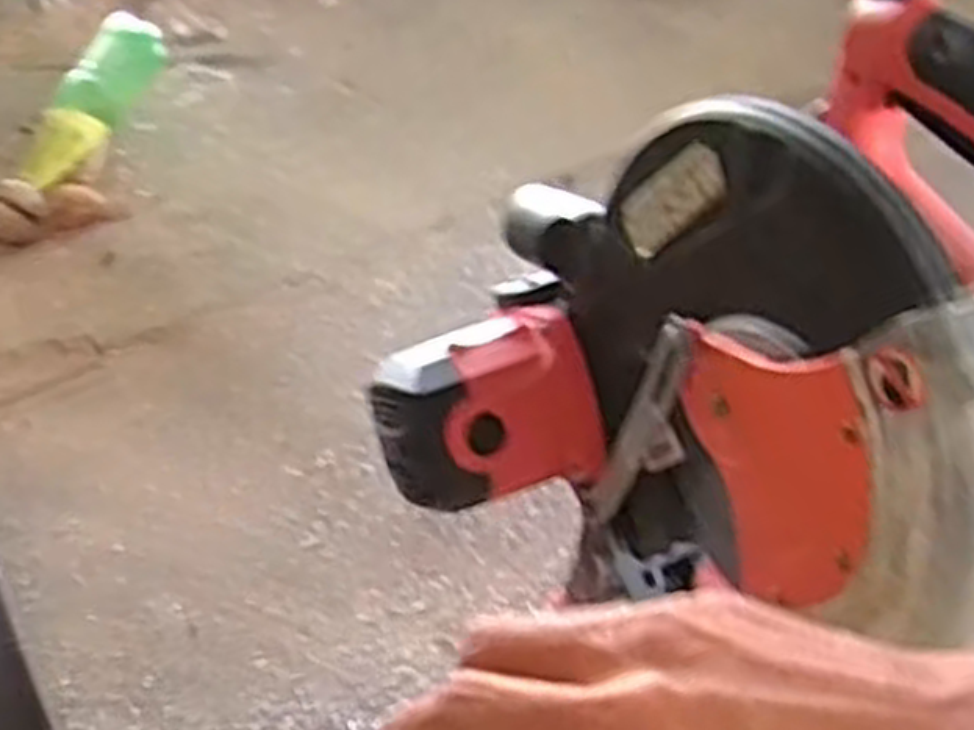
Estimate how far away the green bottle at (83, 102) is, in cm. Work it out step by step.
Opposite edges: (150, 22), (32, 188)
Real size ≈ 18.1 cm
Size in pixels = √((150 - 32)² + (188 - 22)²) = 204 px
Focal length ≈ 1240 px
Distance from the camera = focal length × real size / size in pixels = 1240 × 18.1 / 204 = 110.0 cm
